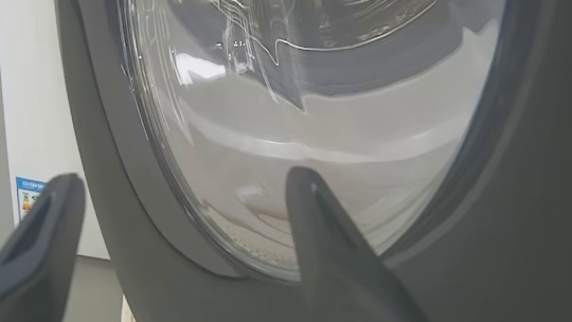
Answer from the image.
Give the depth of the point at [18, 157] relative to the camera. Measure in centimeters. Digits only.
53.3
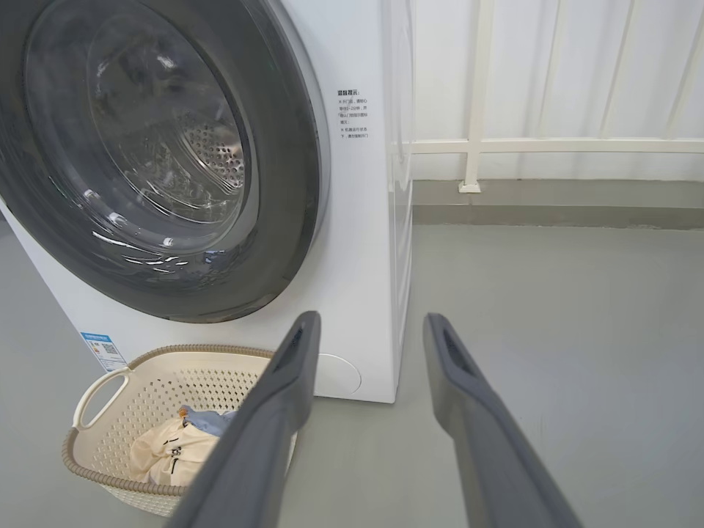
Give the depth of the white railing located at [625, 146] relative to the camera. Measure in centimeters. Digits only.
100.2
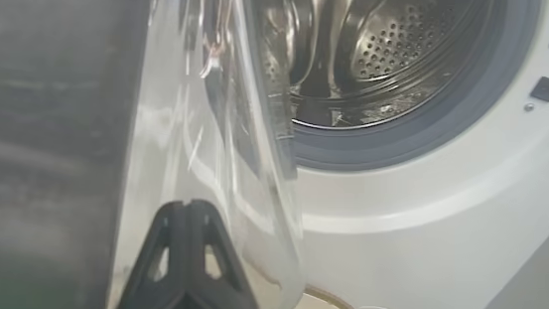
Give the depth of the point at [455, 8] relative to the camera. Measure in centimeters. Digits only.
46.8
